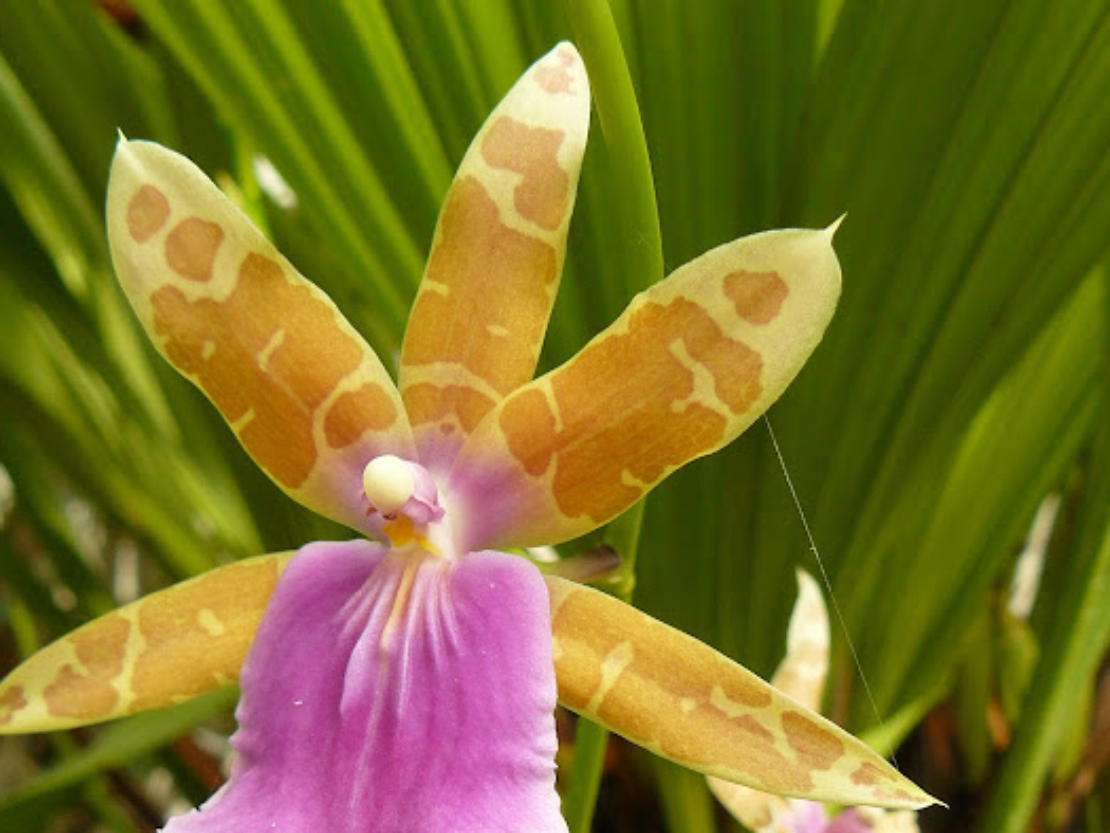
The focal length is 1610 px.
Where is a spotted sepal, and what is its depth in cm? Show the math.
Position in the image: (495, 258)
Endpoints: (428, 461), (563, 43)
Span in pixels = √((563 - 428)² + (461 - 43)²) = 439 px
Real span ≈ 3.4 cm
Distance from the camera = focal length · real span / span in pixels = 1610 · 3.4 / 439 = 12.5 cm
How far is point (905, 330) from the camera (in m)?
0.163
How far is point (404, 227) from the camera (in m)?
0.167
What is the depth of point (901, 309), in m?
0.162
